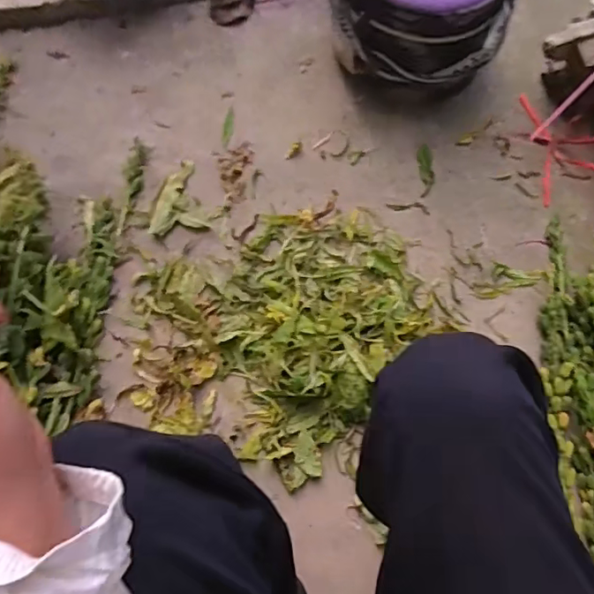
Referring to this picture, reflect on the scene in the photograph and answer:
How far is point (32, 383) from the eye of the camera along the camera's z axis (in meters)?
0.729

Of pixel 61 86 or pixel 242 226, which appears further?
pixel 61 86

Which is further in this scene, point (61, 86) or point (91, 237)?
point (61, 86)

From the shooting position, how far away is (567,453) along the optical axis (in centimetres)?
68.7

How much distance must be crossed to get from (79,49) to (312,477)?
0.749 m

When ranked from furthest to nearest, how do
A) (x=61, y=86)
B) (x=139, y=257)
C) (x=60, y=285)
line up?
(x=61, y=86) → (x=139, y=257) → (x=60, y=285)

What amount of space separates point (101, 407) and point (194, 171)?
37.2 centimetres

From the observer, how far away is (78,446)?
0.325 metres

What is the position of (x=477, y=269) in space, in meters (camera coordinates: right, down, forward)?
(0.273, -0.038, 0.803)

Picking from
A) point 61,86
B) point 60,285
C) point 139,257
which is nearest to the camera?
point 60,285

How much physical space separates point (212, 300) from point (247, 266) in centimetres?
7.2

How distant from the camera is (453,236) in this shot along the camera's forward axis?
0.823 metres

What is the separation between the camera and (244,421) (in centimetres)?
75.7

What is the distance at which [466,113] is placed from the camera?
0.881 m

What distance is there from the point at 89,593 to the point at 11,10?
0.913m

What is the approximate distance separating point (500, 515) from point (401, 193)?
0.597 m

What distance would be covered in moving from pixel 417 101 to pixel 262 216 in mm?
310

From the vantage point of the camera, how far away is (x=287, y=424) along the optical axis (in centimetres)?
73.6

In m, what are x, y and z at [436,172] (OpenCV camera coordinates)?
(0.218, -0.186, 0.852)

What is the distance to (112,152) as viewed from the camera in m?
0.885

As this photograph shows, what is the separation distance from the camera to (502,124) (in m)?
0.870

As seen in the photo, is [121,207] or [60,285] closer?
[60,285]

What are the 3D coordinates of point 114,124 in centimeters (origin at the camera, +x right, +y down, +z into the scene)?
(-27.0, -25.3, 90.6)
